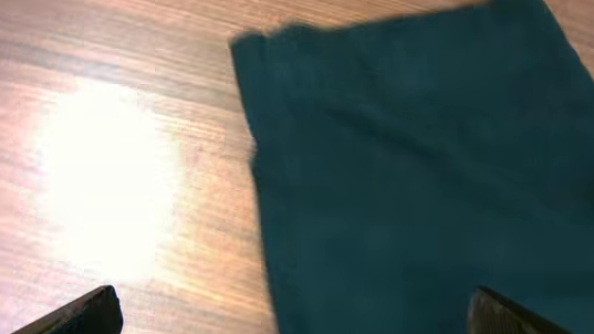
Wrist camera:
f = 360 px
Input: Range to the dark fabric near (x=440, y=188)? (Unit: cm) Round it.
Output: 27 cm
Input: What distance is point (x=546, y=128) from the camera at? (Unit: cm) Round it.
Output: 29 cm
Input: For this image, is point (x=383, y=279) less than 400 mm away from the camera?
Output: yep
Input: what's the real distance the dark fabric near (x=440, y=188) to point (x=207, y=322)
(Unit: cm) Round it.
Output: 19 cm
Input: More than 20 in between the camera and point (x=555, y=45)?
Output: nope
